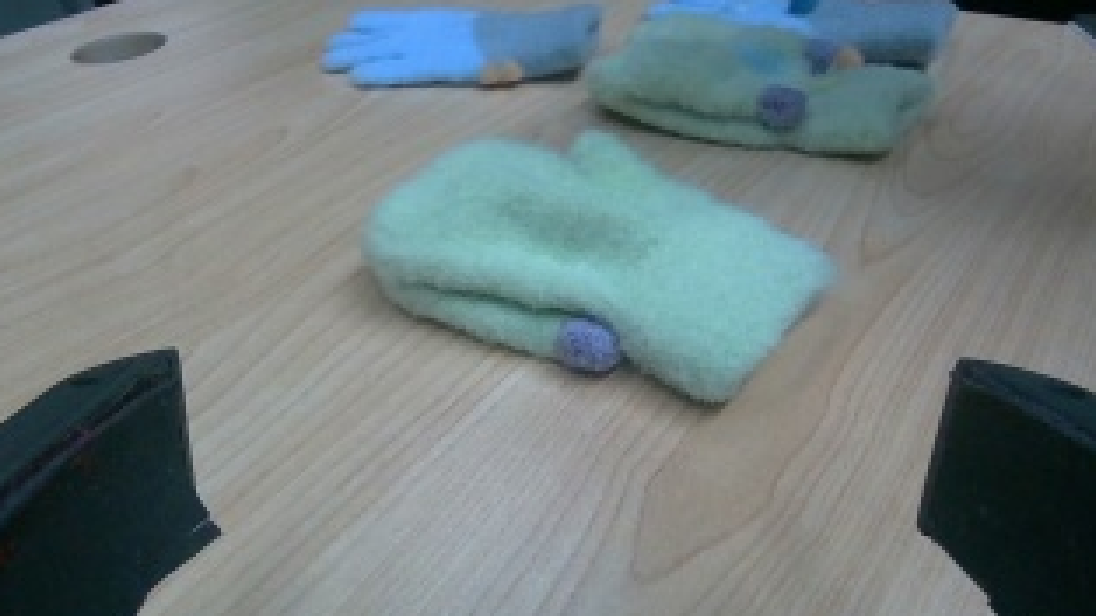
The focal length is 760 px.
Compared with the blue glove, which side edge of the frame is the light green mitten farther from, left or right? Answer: right
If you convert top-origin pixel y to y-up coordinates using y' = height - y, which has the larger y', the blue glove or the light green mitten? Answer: the blue glove
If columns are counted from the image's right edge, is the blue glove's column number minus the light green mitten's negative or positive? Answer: negative
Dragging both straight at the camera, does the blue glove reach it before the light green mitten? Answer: no
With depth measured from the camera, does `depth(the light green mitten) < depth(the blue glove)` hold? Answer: yes
